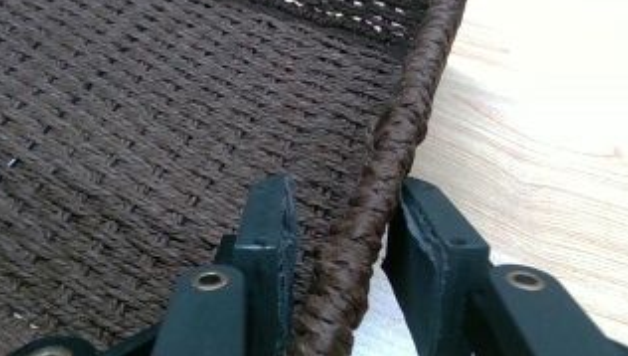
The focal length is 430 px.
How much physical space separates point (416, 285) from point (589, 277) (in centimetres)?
16.6

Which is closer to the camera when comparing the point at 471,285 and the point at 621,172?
the point at 471,285

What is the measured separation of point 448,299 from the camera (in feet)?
0.253

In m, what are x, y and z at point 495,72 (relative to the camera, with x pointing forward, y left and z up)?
(0.283, -0.118, 0.068)

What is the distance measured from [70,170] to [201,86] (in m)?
0.086

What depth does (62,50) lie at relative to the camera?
269mm

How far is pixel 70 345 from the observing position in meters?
0.059

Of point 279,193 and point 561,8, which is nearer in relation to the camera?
point 279,193

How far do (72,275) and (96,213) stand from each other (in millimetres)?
32

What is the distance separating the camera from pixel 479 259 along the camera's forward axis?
0.076 meters

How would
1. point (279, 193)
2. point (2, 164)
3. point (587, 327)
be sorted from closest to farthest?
point (587, 327), point (279, 193), point (2, 164)

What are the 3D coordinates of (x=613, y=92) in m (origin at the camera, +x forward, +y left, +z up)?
(0.276, -0.189, 0.054)

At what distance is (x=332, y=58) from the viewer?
0.877 ft

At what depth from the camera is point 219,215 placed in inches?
8.14

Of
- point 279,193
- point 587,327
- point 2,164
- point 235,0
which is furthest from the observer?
point 235,0

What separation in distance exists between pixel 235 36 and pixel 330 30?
0.062m

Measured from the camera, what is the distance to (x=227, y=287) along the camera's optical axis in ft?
0.227

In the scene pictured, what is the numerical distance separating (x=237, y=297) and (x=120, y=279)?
5.70 inches

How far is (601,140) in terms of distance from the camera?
25.5 centimetres

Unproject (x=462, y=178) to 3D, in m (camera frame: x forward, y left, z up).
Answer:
(0.236, -0.080, 0.000)

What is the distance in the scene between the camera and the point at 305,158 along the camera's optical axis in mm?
229

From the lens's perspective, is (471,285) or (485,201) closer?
(471,285)

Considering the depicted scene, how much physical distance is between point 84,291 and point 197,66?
0.480 feet
